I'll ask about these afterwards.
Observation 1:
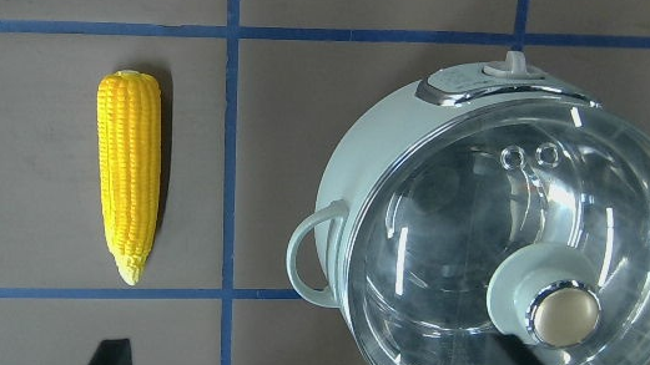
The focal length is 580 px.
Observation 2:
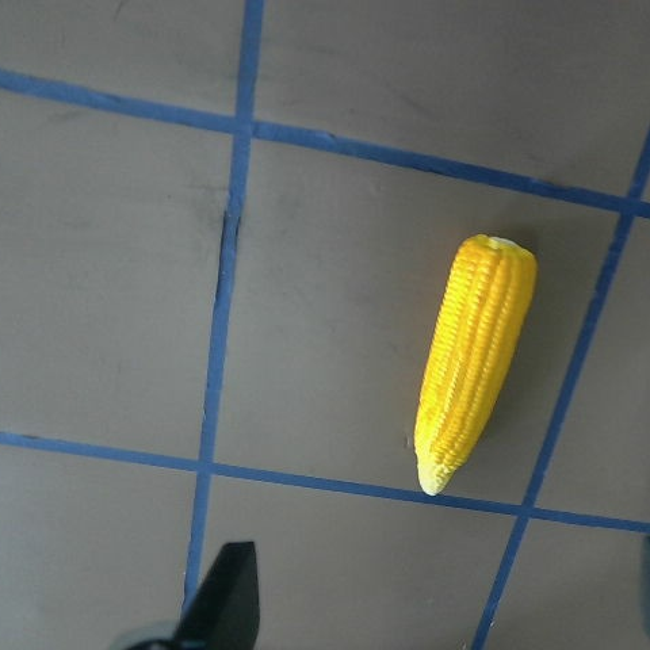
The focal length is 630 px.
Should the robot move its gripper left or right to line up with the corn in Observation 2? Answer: right
